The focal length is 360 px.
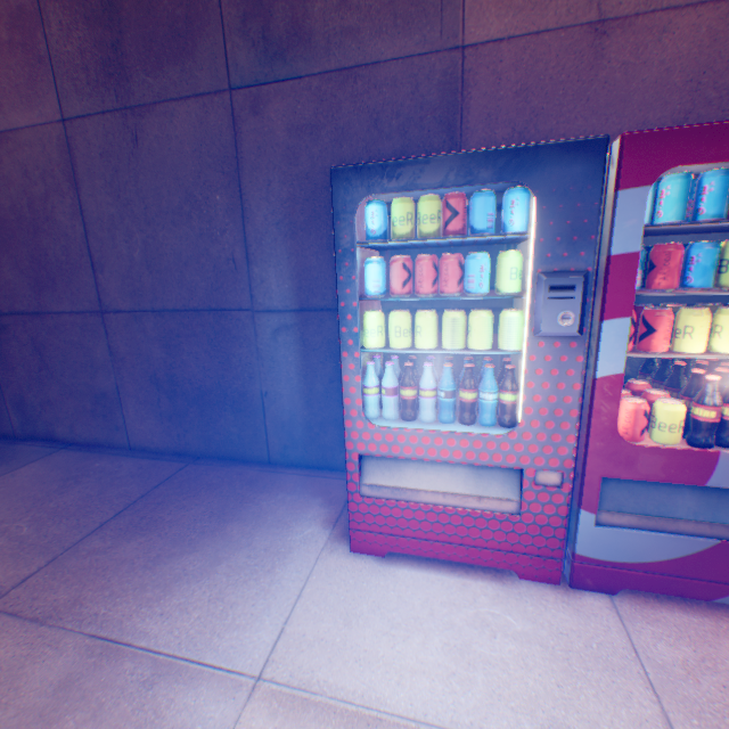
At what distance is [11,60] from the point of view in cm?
284

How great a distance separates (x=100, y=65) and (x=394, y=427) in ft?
11.0

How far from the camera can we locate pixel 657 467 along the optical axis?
1587mm

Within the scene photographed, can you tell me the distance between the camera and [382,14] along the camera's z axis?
85.0 inches

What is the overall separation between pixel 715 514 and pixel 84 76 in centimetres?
472

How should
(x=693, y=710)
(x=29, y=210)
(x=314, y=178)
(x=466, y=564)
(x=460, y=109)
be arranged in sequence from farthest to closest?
(x=29, y=210)
(x=314, y=178)
(x=460, y=109)
(x=466, y=564)
(x=693, y=710)

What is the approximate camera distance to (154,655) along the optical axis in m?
1.56

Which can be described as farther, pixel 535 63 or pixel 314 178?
pixel 314 178

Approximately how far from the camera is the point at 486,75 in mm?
2104

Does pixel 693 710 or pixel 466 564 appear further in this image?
pixel 466 564

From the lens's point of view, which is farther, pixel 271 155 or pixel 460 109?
pixel 271 155

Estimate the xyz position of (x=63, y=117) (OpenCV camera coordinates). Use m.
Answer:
(-2.35, -1.93, 2.85)

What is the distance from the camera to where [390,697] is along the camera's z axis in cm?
138

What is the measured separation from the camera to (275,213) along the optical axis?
2.61 metres

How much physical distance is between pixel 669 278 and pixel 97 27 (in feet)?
12.9

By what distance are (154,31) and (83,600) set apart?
11.7 feet

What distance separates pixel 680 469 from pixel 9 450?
5.27 m

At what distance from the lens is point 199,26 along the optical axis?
243 centimetres

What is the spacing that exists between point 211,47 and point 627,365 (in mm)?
3373

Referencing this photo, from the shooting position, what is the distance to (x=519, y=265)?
5.55ft

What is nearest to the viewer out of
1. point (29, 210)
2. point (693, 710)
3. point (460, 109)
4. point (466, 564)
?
point (693, 710)

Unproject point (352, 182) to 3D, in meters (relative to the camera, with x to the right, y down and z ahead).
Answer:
(-0.05, -0.81, 1.62)

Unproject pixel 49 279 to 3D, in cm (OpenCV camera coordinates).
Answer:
(-282, -76, 327)
